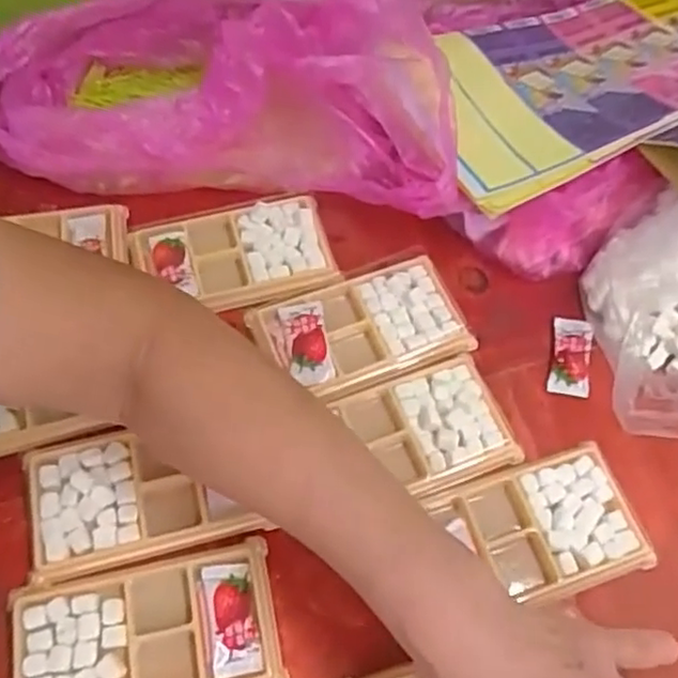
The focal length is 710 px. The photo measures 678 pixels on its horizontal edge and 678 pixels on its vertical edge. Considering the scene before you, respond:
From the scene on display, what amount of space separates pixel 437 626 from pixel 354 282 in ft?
0.827

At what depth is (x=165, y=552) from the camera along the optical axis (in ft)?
1.328

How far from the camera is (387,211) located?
1.747 feet

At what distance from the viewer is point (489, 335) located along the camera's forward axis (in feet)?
1.624

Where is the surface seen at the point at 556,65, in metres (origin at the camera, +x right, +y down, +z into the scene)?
(0.179, -0.224, 0.573)

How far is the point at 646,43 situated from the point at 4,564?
1.997ft

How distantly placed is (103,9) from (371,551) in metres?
0.429

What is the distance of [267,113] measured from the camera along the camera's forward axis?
52.9 centimetres

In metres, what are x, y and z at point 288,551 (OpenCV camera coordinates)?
(-0.029, 0.123, 0.414)

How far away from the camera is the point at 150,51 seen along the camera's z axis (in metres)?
0.551

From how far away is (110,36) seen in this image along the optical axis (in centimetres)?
53.5

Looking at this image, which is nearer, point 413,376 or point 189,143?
point 413,376

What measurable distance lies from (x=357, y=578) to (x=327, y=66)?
0.339m

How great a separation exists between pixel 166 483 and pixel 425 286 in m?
0.215

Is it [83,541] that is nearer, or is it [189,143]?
[83,541]

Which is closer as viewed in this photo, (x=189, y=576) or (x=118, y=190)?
(x=189, y=576)

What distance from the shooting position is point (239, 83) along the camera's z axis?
514mm

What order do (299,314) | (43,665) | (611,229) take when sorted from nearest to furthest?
(43,665) < (299,314) < (611,229)

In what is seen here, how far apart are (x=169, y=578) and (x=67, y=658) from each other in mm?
62

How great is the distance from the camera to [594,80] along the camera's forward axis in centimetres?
55.5

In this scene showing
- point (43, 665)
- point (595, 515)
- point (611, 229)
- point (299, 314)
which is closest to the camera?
point (43, 665)

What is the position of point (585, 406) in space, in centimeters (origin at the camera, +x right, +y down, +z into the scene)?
(16.4, 4.5, 46.6)

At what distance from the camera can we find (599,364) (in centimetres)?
48.0
